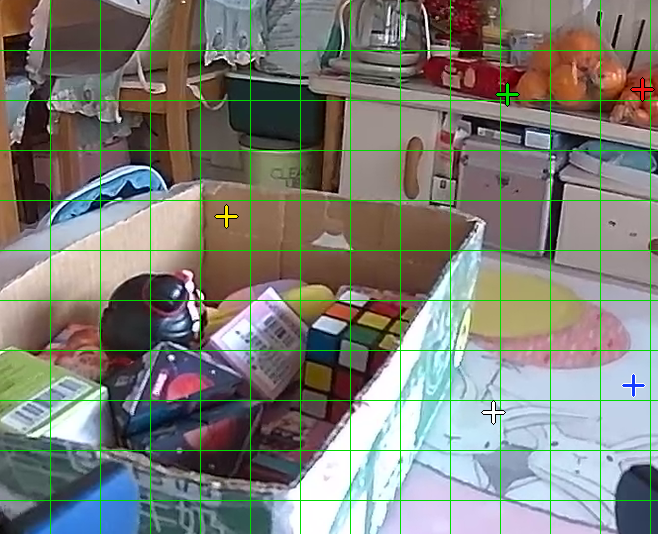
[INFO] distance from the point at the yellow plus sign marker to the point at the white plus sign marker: 221 mm
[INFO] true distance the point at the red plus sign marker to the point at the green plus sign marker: 263 mm
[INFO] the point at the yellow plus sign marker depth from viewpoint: 499 mm
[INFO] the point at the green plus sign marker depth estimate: 1358 mm
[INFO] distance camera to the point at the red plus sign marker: 1221 mm
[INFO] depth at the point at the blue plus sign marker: 441 mm
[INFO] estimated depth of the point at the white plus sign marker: 414 mm
